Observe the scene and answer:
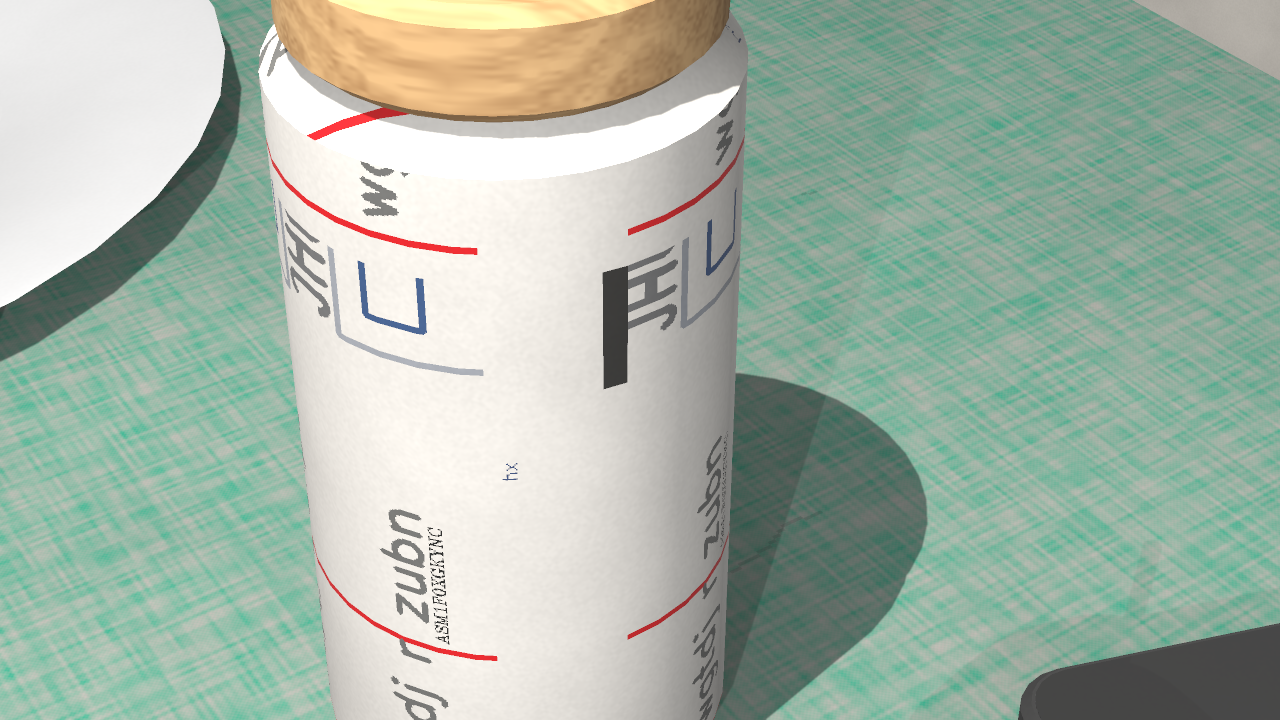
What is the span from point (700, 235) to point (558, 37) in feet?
0.12

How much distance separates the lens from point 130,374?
1.331ft

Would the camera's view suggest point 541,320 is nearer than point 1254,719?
Yes

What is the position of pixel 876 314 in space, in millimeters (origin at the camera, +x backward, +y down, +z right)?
(-422, -9, 46)

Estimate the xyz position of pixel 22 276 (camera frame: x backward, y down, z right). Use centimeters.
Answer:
(-40.6, -1.6, -11.6)

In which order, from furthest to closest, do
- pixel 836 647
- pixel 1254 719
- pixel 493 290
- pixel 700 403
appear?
pixel 836 647, pixel 1254 719, pixel 700 403, pixel 493 290

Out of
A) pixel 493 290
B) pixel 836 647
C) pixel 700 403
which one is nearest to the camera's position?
pixel 493 290

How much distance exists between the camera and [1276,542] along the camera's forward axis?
0.37 meters

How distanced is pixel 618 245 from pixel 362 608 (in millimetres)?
73

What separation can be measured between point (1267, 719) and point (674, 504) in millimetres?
103

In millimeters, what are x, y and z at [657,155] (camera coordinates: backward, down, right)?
(-252, -24, 2)

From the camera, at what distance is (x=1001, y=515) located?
37.5 cm

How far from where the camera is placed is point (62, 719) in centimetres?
33.5

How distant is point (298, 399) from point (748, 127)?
207 millimetres

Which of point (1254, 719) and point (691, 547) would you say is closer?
point (691, 547)

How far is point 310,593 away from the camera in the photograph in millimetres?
358

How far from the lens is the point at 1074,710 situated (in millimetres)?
326

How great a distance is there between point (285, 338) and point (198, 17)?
0.11m

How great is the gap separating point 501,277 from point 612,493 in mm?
39

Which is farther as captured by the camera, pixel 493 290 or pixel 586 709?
pixel 586 709

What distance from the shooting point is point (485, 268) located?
0.832 feet

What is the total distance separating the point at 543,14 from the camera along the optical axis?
0.24 metres

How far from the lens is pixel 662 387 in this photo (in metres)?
0.27
